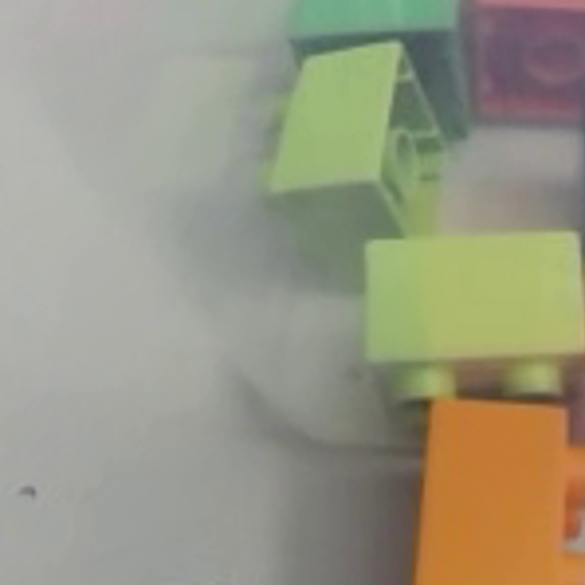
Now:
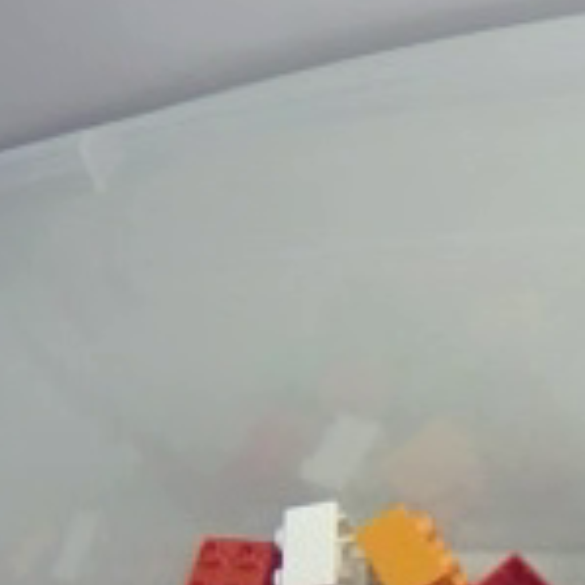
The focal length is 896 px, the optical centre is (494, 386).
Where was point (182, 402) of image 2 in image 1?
out of view
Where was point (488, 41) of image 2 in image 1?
out of view
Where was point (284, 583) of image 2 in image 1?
out of view
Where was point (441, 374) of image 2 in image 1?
out of view
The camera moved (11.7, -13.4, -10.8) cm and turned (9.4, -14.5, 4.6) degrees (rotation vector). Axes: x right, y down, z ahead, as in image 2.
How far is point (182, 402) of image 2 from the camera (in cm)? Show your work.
Match in image 1: out of view, so can't triangulate
Estimated depth ≈ 27.2 cm
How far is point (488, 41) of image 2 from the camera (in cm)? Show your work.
Match in image 1: out of view, so can't triangulate
Estimated depth ≈ 49.4 cm
